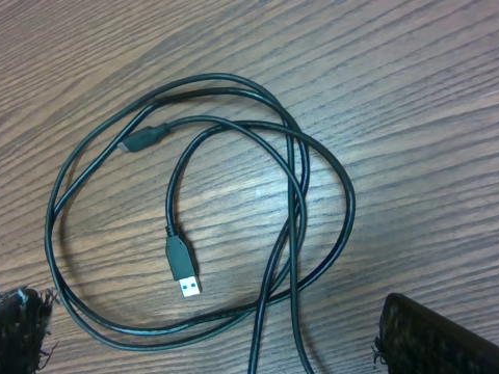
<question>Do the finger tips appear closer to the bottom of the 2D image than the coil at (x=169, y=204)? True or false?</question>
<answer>true</answer>
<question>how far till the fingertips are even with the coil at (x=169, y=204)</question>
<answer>13cm</answer>
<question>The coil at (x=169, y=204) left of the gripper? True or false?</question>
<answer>true</answer>
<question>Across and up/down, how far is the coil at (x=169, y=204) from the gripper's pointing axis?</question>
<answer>left by 3cm, down by 4cm</answer>
